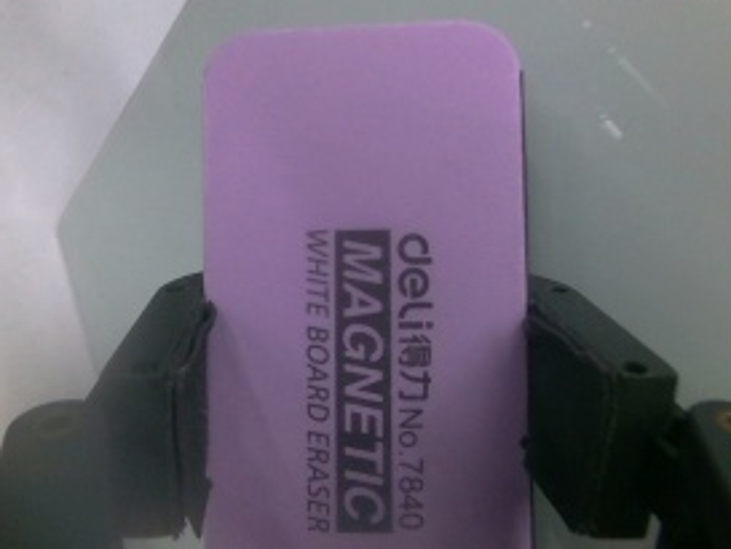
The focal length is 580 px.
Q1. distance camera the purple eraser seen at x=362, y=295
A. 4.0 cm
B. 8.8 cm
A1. B. 8.8 cm

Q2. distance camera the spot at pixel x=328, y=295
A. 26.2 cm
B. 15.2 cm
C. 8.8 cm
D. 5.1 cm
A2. C. 8.8 cm

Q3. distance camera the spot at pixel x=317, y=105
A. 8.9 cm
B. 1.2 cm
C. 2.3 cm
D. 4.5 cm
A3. A. 8.9 cm

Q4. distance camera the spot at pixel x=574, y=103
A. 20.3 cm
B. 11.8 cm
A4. B. 11.8 cm

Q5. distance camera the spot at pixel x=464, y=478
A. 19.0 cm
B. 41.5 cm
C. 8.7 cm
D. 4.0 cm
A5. C. 8.7 cm

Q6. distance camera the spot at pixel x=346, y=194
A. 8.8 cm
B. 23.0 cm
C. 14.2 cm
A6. A. 8.8 cm

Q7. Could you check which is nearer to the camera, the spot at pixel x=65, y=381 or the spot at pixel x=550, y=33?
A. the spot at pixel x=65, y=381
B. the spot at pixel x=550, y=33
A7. B. the spot at pixel x=550, y=33

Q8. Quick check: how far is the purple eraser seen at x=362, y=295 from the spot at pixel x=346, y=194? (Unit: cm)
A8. 1.6 cm

